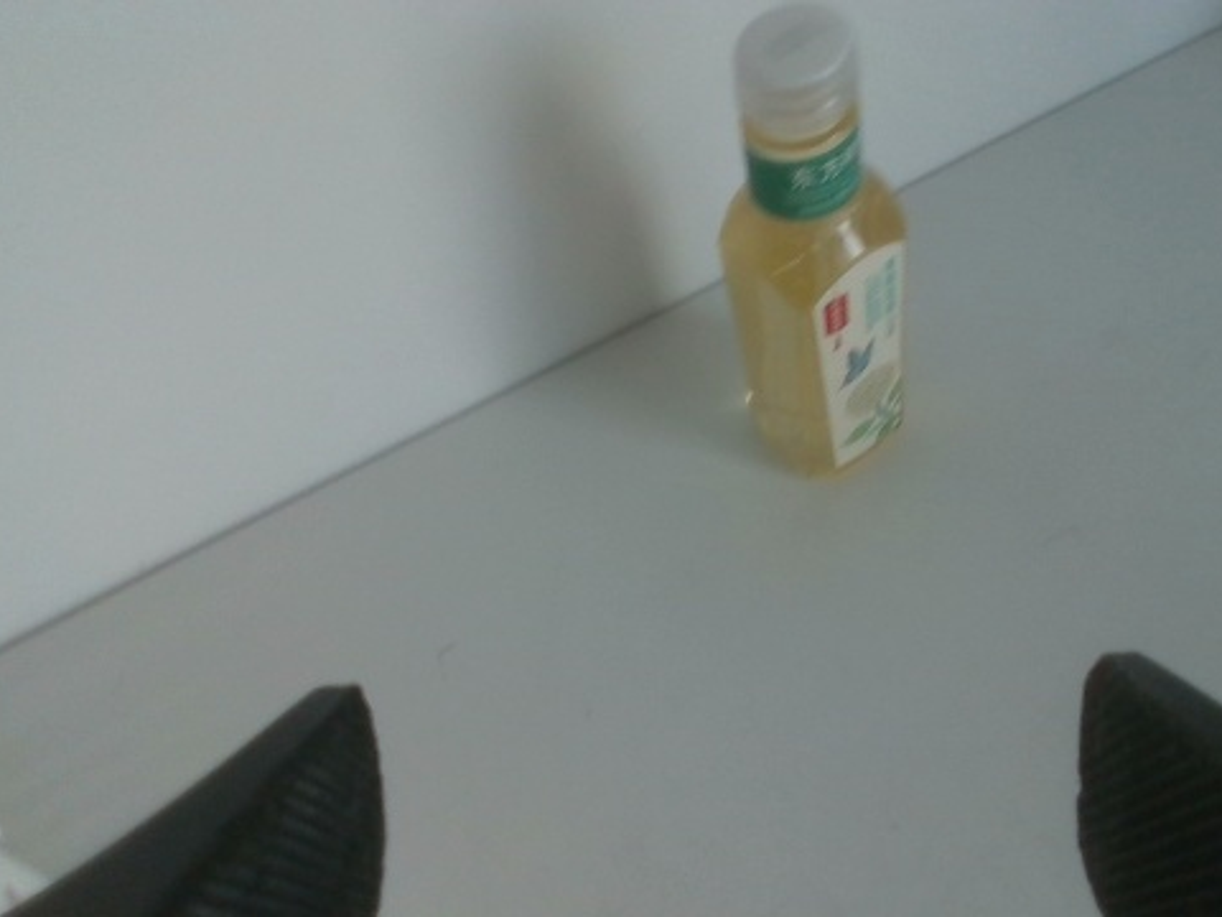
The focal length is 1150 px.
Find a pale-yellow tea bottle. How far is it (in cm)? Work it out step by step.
Position in the image: (823, 255)
Opposite edges: (721, 238), (905, 238)
Apparent size = 905 − 721 = 184 px
Real size ≈ 6.7 cm
Distance from the camera = focal length × real size / apparent size = 1150 × 6.7 / 184 = 41.9 cm
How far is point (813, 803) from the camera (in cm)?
43.4
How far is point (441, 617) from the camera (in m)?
0.512
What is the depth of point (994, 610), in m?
0.464
